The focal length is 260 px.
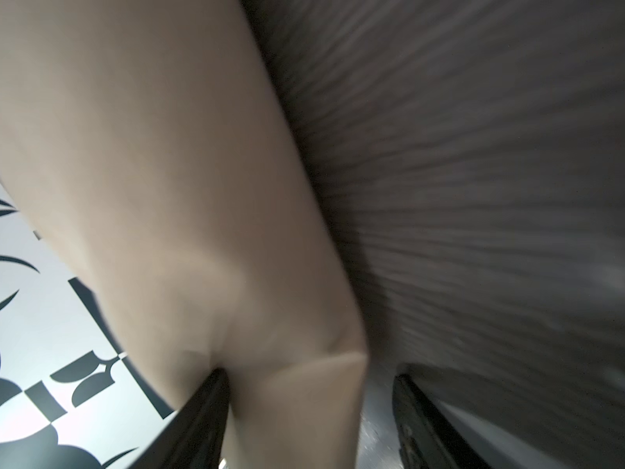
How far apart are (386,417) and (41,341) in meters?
0.799

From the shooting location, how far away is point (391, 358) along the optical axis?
0.094 meters

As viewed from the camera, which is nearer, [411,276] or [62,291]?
[411,276]

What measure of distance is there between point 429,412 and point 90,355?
0.826 m

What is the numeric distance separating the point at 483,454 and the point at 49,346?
33.19 inches

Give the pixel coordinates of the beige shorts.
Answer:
(154, 162)

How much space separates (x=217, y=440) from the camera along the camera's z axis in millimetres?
83

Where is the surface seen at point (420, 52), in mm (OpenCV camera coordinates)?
(17, -26, 41)

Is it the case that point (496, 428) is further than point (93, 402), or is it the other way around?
point (93, 402)

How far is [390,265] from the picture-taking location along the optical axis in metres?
0.070

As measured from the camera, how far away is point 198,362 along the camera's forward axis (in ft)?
0.302

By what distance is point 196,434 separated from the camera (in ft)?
0.229

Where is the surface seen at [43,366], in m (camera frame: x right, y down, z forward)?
(-0.607, 0.278, 0.585)

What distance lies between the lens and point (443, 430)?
0.207ft

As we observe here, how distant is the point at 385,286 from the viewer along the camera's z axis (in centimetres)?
7.7

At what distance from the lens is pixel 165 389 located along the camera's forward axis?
98mm
